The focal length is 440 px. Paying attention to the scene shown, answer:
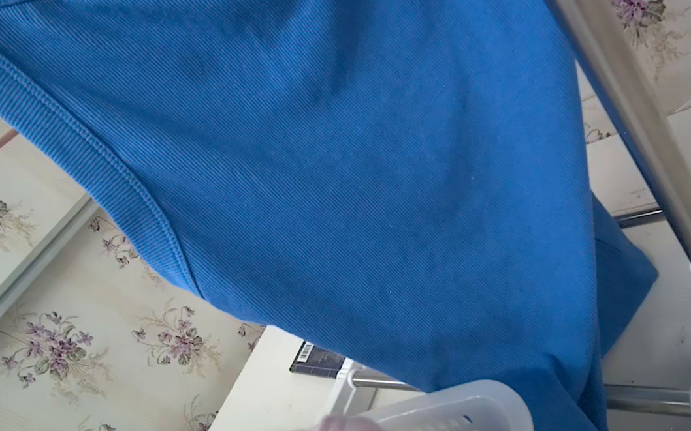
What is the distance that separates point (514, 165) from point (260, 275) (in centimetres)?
17.4

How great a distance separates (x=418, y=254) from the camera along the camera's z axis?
292 mm

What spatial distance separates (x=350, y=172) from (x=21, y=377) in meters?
0.745

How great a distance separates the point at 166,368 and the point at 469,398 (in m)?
0.735

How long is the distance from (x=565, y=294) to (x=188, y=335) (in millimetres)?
784

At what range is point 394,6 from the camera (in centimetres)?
26.9

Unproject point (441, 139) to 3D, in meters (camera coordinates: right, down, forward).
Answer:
(0.063, -0.044, 0.284)

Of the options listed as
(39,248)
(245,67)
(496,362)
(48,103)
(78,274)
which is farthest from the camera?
(78,274)

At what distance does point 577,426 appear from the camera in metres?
0.260

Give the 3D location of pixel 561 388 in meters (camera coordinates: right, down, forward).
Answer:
(0.142, 0.107, 0.273)

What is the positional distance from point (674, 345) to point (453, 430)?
175 mm

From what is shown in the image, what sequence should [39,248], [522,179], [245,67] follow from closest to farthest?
[245,67] < [522,179] < [39,248]

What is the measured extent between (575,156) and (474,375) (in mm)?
155

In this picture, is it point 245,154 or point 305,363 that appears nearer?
point 245,154

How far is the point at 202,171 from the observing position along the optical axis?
0.819 ft

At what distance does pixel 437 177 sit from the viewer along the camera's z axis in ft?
0.937

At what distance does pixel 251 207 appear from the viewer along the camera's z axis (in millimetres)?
260

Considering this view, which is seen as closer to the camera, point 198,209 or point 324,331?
point 198,209

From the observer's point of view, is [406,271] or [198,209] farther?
[406,271]

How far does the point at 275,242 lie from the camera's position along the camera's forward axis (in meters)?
0.268

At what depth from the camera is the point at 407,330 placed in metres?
0.293

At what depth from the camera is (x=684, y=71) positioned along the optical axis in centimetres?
46.4

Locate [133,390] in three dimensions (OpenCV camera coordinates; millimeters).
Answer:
(-389, 304, 812)
